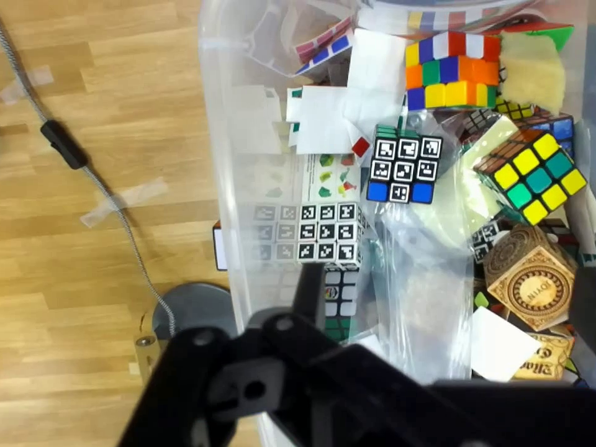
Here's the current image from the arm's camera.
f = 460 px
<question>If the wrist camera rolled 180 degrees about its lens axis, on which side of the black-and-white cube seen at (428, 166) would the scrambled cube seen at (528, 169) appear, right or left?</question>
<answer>Left</answer>
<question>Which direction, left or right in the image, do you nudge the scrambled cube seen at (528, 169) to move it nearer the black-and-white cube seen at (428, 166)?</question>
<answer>Left</answer>
